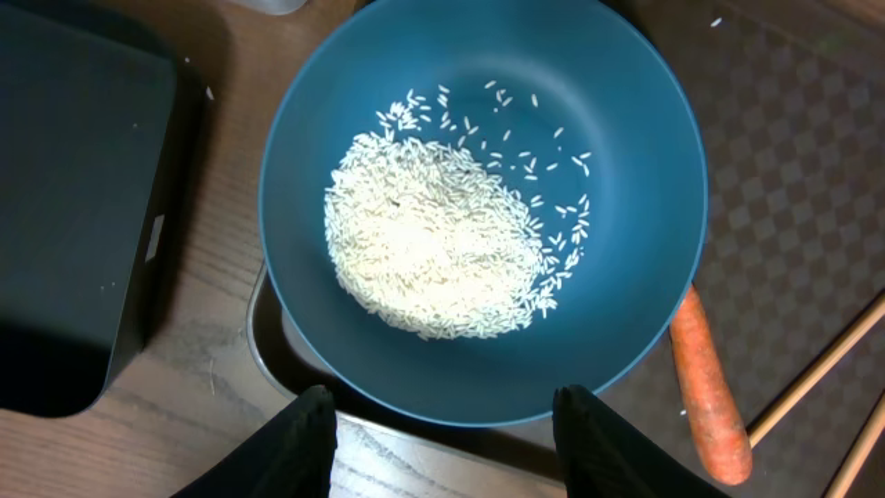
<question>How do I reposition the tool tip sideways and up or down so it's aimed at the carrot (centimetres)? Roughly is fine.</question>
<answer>right by 15 / down by 12</answer>
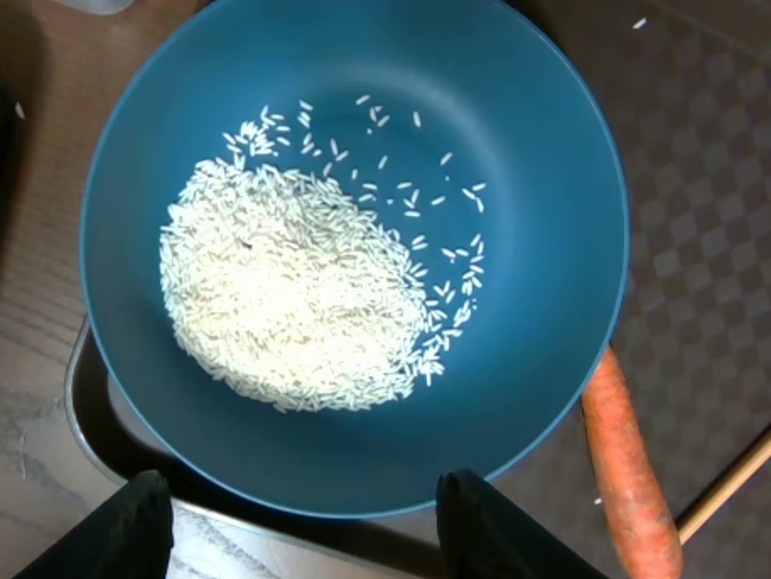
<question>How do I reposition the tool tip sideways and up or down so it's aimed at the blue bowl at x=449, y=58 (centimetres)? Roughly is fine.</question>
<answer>right by 6 / up by 6</answer>
